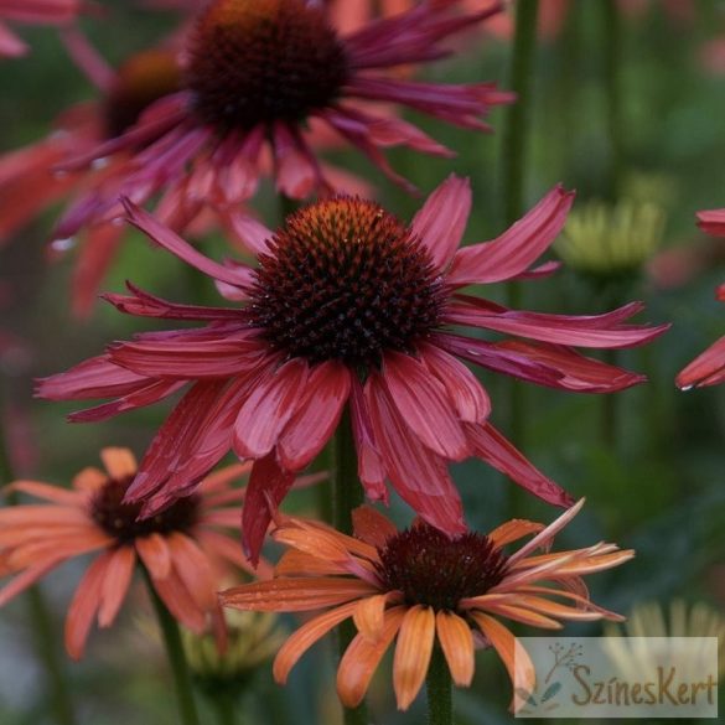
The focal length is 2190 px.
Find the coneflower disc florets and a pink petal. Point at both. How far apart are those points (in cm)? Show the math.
Coneflower disc florets: pixel (346, 284), depth: about 37.7 cm
Pink petal: pixel (562, 325), depth: about 36.9 cm
Offset across the image: about 3.7 cm
Depth offset = 37.7 - 36.9 = 0.8 cm
Straight-line distance = sqrt(offset across the image^2 + depth offset^2) = sqrt(3.7^2 + 0.8^2) = 3.8 cm
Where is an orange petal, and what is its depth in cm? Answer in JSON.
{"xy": [296, 594], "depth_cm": 33.6}
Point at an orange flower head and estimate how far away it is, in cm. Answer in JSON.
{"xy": [423, 594], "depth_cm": 33.8}
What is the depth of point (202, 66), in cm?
47.4
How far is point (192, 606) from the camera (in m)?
0.386
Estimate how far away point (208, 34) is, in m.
0.479
